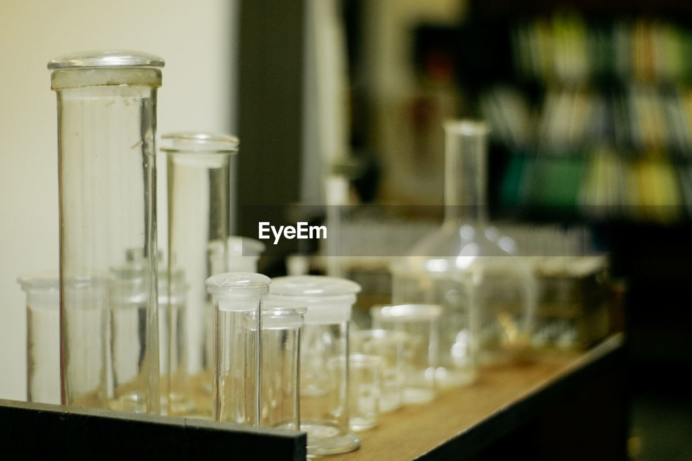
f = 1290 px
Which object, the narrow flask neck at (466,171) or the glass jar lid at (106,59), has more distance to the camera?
narrow flask neck
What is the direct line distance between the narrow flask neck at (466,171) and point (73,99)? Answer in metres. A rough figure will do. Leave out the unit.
0.7
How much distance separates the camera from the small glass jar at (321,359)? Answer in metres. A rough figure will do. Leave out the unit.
1.3
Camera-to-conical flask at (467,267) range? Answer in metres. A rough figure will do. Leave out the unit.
1.6
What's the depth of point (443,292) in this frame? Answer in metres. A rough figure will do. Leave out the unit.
1.6
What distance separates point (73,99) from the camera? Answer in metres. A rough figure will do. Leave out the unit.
1.2
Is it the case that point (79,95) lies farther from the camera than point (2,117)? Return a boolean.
false
